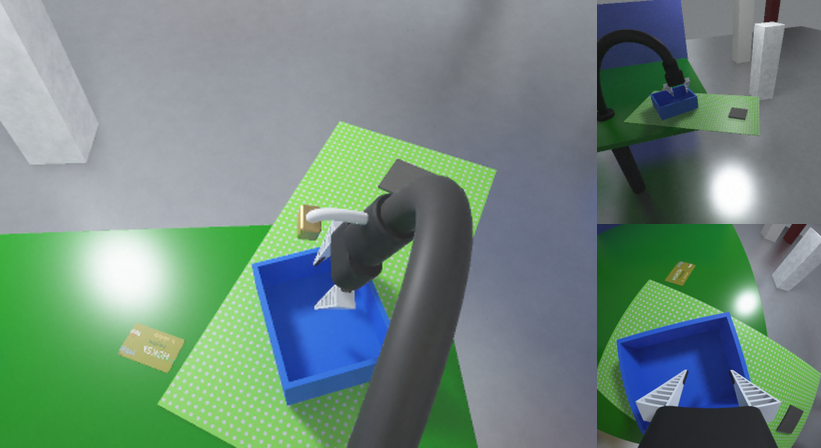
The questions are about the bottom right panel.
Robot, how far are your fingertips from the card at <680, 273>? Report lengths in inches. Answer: About 10in.
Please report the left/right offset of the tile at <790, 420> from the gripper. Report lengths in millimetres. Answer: 235mm right.
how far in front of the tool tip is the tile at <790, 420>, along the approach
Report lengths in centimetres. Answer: About 1cm.
